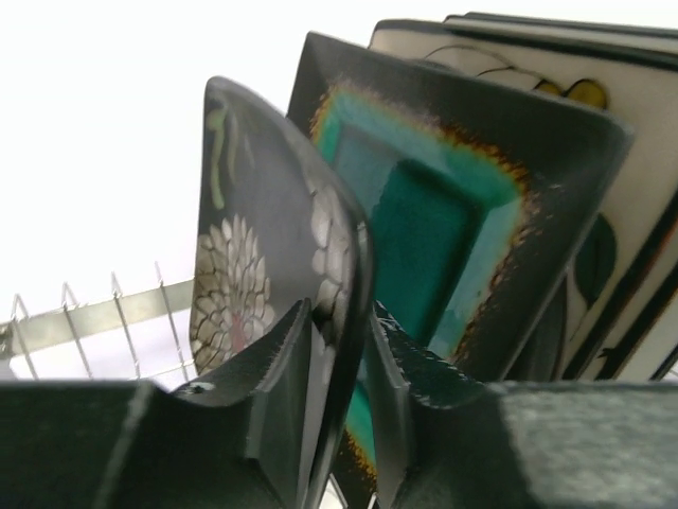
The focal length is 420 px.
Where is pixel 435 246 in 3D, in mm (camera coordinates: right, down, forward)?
(41, -6, 179)

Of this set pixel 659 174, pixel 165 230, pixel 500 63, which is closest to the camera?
pixel 659 174

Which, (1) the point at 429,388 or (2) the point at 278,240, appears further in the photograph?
(2) the point at 278,240

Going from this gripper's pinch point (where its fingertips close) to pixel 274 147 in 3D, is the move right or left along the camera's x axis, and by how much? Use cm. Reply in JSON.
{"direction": "left", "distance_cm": 2.5}

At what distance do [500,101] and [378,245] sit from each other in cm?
10.0

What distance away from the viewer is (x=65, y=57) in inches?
12.96

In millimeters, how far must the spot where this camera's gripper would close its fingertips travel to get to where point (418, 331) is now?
54

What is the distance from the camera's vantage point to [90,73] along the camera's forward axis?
0.339m

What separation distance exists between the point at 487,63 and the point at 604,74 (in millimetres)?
59

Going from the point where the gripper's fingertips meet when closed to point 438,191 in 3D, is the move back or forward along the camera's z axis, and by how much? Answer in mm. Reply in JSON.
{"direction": "forward", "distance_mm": 27}

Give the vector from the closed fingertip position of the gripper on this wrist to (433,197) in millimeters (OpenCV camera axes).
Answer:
(42, -44, 29)

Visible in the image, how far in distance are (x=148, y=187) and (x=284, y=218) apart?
11.16 inches

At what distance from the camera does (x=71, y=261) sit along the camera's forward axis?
0.411m

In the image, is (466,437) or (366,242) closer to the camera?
(466,437)

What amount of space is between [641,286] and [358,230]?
0.412ft

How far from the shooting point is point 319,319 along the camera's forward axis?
13.8 centimetres

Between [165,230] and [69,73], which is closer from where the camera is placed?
[69,73]

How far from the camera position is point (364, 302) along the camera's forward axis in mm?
119

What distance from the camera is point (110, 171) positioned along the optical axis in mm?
381

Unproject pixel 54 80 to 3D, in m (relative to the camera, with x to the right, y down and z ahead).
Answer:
(-0.233, -0.147, 0.335)

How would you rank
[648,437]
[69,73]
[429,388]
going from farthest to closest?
1. [69,73]
2. [429,388]
3. [648,437]

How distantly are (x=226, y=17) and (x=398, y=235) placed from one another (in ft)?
0.886

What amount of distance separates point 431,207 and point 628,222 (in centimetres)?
7.4

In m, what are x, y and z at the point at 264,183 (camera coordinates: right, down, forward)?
(-0.034, -0.034, 0.184)

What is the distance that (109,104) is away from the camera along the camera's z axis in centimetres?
35.4

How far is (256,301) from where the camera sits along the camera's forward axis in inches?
8.22

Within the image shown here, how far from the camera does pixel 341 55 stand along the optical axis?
0.221 meters
